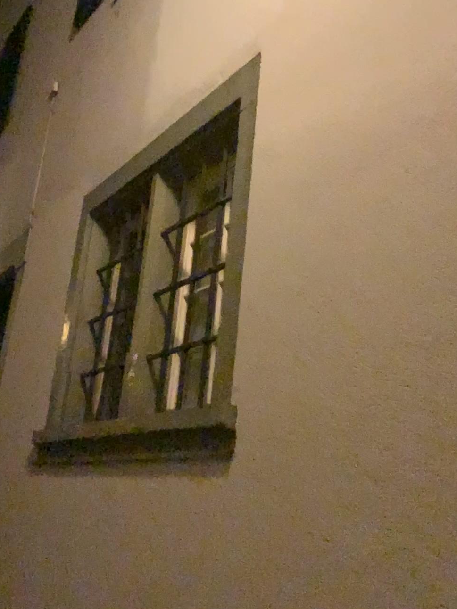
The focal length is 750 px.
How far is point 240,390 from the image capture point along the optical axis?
7.92ft

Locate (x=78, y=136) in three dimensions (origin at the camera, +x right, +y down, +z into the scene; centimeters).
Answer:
(-98, -110, 484)

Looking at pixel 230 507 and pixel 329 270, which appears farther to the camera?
pixel 230 507

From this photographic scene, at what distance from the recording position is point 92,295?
4.08 metres

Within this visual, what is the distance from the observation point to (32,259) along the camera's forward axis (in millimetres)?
4770

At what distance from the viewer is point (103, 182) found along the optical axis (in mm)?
3932

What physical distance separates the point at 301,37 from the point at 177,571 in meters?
1.81

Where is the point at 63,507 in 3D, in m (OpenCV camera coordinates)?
(-0.73, 0.90, 3.41)

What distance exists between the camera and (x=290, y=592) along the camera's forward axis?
1.97 metres

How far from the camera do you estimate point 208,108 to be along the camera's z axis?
3.07 m

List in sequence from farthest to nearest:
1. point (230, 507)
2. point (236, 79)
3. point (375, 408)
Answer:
point (236, 79), point (230, 507), point (375, 408)

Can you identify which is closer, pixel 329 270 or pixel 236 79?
pixel 329 270

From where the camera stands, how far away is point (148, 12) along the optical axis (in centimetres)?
415

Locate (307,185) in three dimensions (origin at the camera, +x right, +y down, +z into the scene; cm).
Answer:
(25, -37, 231)

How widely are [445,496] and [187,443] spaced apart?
1.13 m

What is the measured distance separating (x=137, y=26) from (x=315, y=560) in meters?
3.31

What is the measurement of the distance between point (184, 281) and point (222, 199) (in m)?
0.38

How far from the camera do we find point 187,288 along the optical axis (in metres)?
3.12

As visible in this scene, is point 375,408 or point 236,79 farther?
point 236,79

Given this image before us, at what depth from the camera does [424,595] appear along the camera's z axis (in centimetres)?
160

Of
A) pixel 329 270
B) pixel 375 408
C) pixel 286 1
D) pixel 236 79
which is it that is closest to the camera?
pixel 375 408

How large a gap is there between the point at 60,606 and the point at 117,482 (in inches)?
24.9

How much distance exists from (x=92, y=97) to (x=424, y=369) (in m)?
3.65
